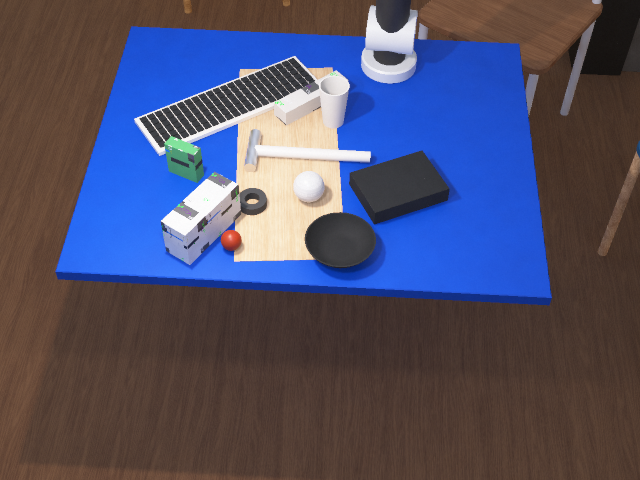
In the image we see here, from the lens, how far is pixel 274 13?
3510 mm

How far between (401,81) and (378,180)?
37.1 centimetres

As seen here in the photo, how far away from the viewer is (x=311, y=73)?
7.245 feet

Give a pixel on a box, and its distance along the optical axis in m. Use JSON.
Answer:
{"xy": [184, 159], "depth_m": 1.952}

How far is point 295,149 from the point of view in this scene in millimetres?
2024

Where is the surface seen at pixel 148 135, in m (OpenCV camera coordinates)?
(-0.388, -0.237, 2.064)

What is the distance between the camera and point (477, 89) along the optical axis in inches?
86.56

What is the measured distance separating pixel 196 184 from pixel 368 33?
543mm

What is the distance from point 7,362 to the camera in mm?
2497

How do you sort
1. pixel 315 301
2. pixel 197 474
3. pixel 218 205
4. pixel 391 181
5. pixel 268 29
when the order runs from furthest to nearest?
1. pixel 268 29
2. pixel 315 301
3. pixel 197 474
4. pixel 391 181
5. pixel 218 205

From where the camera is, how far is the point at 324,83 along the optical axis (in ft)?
6.758

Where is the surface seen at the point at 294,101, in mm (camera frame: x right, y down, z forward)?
(-59, -319, 2103)

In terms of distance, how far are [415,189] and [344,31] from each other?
5.442 feet

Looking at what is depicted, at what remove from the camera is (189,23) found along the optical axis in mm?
3465

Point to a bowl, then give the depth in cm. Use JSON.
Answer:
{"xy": [340, 240], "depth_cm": 188.5}

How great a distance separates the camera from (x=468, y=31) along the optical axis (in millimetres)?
2709

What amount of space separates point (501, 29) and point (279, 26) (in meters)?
1.032

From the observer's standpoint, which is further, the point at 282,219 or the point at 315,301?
the point at 315,301

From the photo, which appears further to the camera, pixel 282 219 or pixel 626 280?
pixel 626 280
